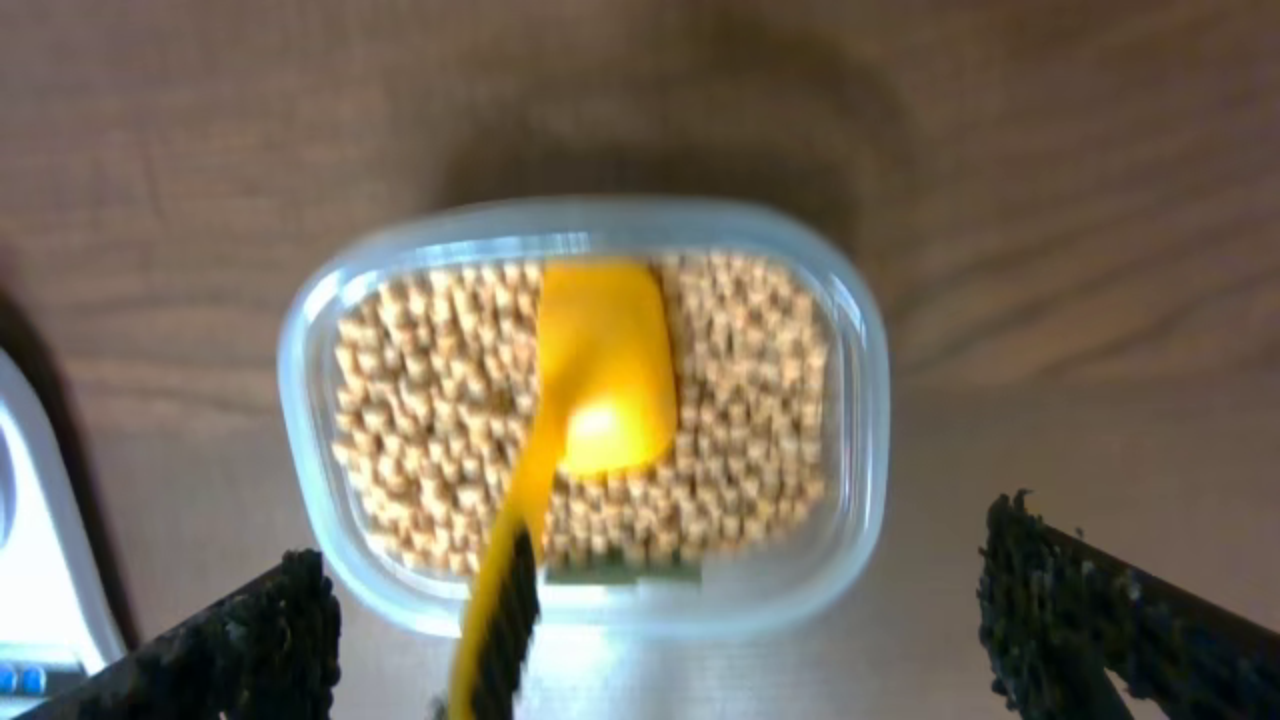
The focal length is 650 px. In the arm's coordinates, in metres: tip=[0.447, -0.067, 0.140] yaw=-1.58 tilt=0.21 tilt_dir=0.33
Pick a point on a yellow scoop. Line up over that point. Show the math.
Yellow scoop: pixel (603, 431)
Going straight down, the gripper lands at: (656, 419)
Error right in the image ≈ -0.014 m
Error up in the image ≈ -0.002 m
Image right, in the arm's axes = (cos(yaw), sin(yaw)) = (cos(-1.58), sin(-1.58)) = (-0.009, -1.000)
Image up, in the arm's axes = (-sin(yaw), cos(yaw)) = (1.000, -0.009)
Move = error right * image right + error up * image up = -0.014 * (-0.009, -1.000) + (-0.002) * (1.000, -0.009) = (-0.002, 0.014) m
New position = tip + move = (0.447, -0.067) + (-0.002, 0.014) = (0.445, -0.053) m
Distance to move = sqrt((-0.002)^2 + 0.014^2) = 0.014 m
Lined up to begin with (within 0.02 m)? 0.014 < 0.02, so yes
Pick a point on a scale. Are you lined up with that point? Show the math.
Scale: pixel (61, 633)
Going straight down, the gripper lands at: (656, 419)
Error right in the image ≈ -0.256 m
Error up in the image ≈ -0.122 m
Image right, in the arm's axes = (cos(yaw), sin(yaw)) = (cos(-1.58), sin(-1.58)) = (-0.009, -1.000)
Image up, in the arm's axes = (-sin(yaw), cos(yaw)) = (1.000, -0.009)
Move = error right * image right + error up * image up = -0.256 * (-0.009, -1.000) + (-0.122) * (1.000, -0.009) = (-0.120, 0.257) m
New position = tip + move = (0.447, -0.067) + (-0.120, 0.257) = (0.327, 0.190) m
Distance to move = sqrt((-0.120)^2 + 0.257^2) = 0.284 m
Lined up (within 0.02 m)? 0.284 >= 0.02, so no
